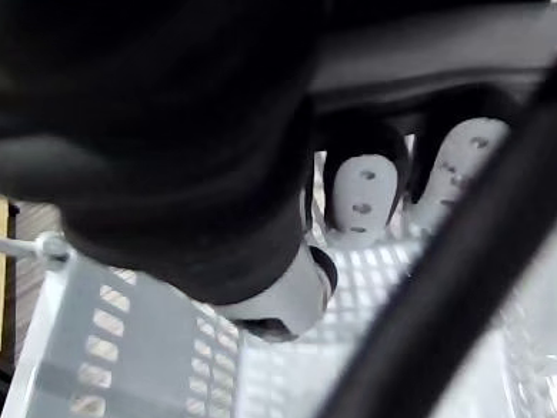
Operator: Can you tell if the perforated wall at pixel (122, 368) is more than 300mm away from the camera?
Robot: No.
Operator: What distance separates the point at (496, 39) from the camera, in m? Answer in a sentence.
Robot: The depth of the point at (496, 39) is 0.077m.
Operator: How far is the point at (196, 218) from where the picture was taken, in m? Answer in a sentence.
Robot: From the lens, the point at (196, 218) is about 0.066m away.
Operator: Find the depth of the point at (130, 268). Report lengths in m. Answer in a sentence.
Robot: From the viewpoint of this photo, the point at (130, 268) is 0.076m away.
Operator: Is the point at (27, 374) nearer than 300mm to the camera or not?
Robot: Yes.
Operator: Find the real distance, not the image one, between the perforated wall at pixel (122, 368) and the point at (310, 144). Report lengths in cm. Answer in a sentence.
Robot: The estimated distance from the point at (310, 144) to the perforated wall at pixel (122, 368) is 20.1cm.
